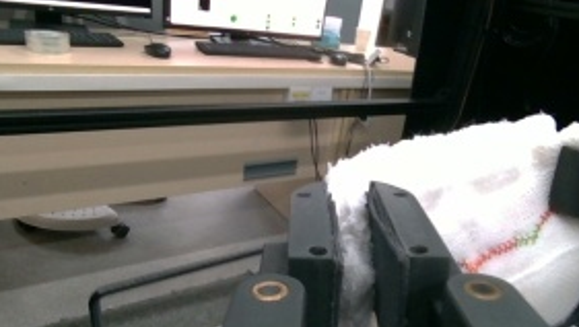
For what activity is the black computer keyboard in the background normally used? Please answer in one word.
Typing
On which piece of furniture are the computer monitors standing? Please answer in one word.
Desk
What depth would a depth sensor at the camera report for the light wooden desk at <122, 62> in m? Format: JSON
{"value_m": 1.23}
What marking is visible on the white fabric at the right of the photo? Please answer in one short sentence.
The white fabric has a line of red and green marking on it.
